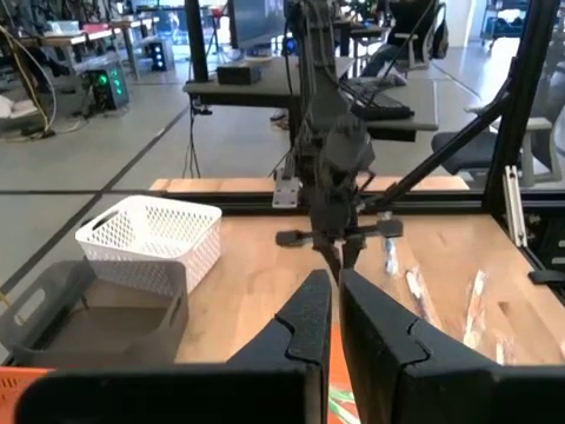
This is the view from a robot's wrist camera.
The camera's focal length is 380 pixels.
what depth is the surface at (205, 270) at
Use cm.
61 cm
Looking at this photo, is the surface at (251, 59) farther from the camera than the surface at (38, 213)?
no
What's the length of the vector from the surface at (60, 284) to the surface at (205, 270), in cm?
20 cm
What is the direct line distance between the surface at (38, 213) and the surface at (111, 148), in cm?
112 cm
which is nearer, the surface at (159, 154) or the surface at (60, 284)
the surface at (60, 284)
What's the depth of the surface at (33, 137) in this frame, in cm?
377 cm
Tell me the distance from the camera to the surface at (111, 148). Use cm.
347 cm
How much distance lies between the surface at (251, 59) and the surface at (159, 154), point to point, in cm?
205 cm
